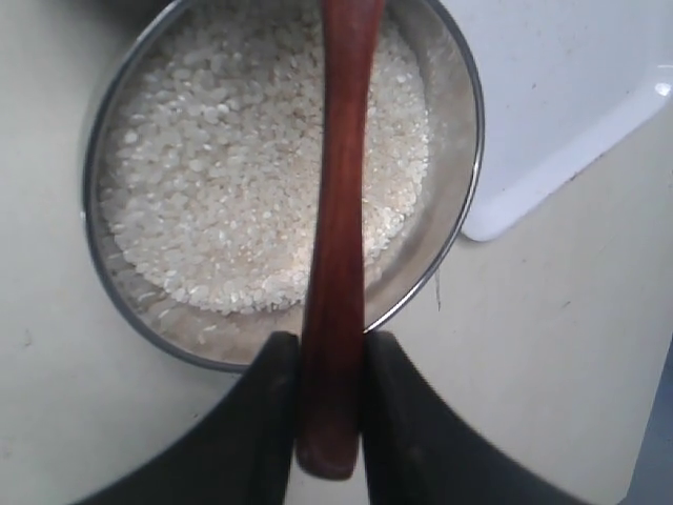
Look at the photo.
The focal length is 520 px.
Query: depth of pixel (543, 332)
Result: 404 millimetres
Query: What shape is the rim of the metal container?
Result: The rim is round, like a circle.
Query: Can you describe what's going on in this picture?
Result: A dark gripper at the bottom of the view holds a long reddish-brown utensil over a round metal bowl of white grains that look like rice. A white plastic tray or container sits beside the bowl at the upper right. Everything rests on a pale surface.
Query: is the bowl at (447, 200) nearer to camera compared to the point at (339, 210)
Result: no
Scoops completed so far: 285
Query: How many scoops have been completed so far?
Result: 285 scoops
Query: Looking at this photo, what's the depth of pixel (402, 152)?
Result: 207 millimetres
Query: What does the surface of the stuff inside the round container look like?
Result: It looks grainy, made up of many small, pale grains packed together.
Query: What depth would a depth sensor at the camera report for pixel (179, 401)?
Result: 256 millimetres
